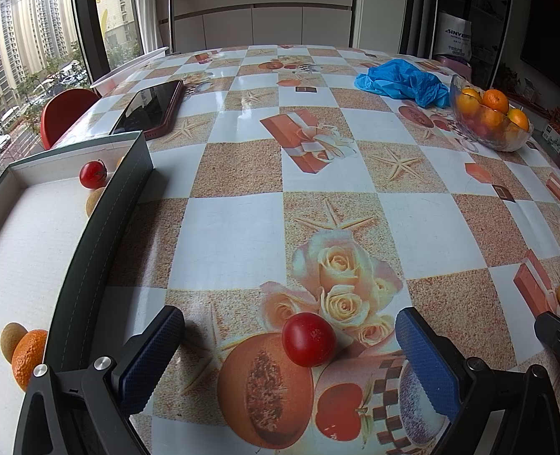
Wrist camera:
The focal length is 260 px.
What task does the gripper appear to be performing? Picking up a small round red item, possibly to place it in a box
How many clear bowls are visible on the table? One
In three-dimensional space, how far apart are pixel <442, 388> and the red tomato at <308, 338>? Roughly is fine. About 5 centimetres
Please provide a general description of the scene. A table is covered with a checkered cloth printed with roses, starfish and other designs, and a small round red object sits between two dark gripper fingers. An open container with a white interior stands on the left, with several round items inside it. Farther back are a dark phone-like device, a crumpled blue item and a clear bowl of orange and reddish fruit.
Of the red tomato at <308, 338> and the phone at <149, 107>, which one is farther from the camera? The phone
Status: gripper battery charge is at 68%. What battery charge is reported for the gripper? 68%
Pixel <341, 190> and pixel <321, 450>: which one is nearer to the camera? Pixel <321, 450>
